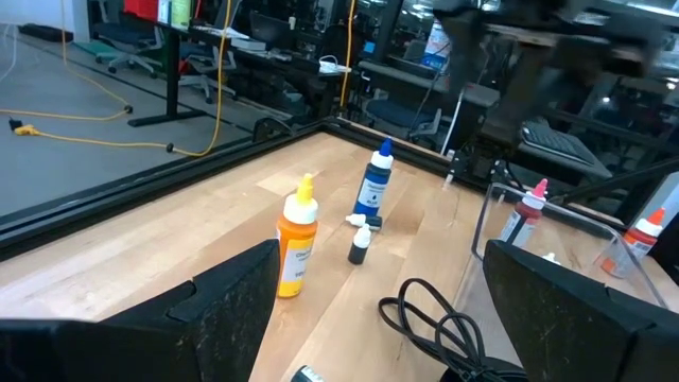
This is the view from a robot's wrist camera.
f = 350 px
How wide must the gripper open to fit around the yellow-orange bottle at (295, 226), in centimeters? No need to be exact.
approx. 3 cm
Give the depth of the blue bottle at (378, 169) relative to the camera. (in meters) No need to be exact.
approx. 0.45 m
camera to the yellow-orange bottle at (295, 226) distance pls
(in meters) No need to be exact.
approx. 0.29 m
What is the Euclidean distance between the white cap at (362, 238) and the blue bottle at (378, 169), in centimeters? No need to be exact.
approx. 10 cm
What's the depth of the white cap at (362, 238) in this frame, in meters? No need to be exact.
approx. 0.40 m
